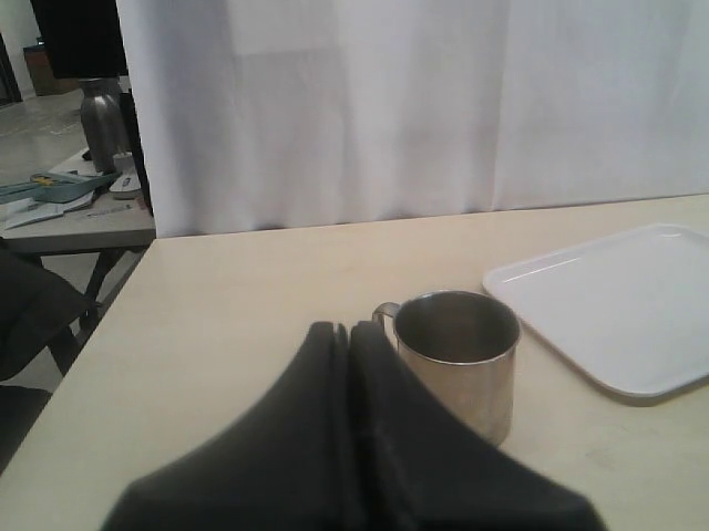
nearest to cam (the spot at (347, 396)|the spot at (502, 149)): The spot at (347, 396).
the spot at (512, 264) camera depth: 56 centimetres.
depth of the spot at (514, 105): 62 centimetres.
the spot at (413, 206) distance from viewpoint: 68 centimetres.
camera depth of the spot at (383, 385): 9 centimetres.
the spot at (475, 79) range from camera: 60 centimetres.
